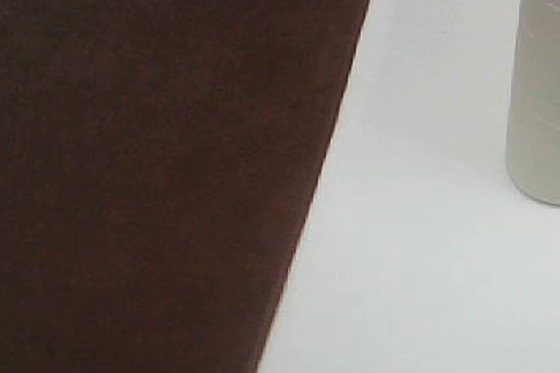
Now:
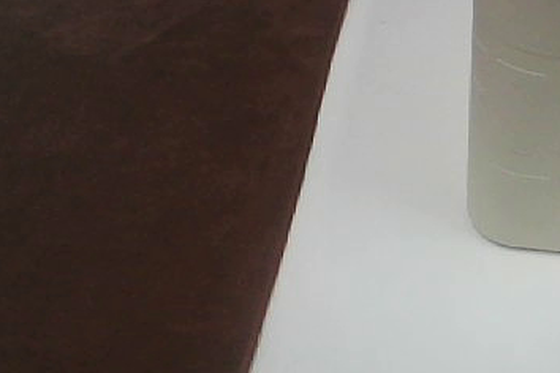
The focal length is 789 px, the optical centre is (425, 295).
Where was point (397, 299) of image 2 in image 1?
[427, 252]
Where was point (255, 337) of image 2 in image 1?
[280, 283]
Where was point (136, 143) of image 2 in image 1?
[167, 73]
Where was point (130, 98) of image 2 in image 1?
[162, 25]
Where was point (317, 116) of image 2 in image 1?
[354, 53]
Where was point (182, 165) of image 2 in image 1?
[213, 99]
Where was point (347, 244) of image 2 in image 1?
[378, 191]
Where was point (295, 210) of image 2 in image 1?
[326, 153]
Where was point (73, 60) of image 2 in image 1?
out of view
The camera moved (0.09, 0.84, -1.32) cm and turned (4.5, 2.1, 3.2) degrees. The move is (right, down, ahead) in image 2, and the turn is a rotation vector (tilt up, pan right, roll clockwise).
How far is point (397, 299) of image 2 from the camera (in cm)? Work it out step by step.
In image 1: (427, 252)
Lens distortion: small
Without the rotation = (427, 252) rotated by (-4.5, -2.1, -3.2) degrees = (397, 315)
Parallax in y = 315 - 299 = 16 px
Pixels from centre = 315 - 295 = 20 px
Depth = (focal length * move down - pixels from centre * move ahead) / parallax = (789 * 0.84 - 20 * (-1.32)) / 16 = (662.76 - (-26.4)) / 16 = 689.16 / 16 = 43.1 cm
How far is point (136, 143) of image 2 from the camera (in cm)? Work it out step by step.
In image 1: (167, 73)
Lens distortion: small
Without the rotation = (167, 73) rotated by (-4.5, -2.1, -3.2) degrees = (129, 151)
Parallax in y = 151 - 143 = 8 px, too small to triangulate
Depth ~ 49.7 cm
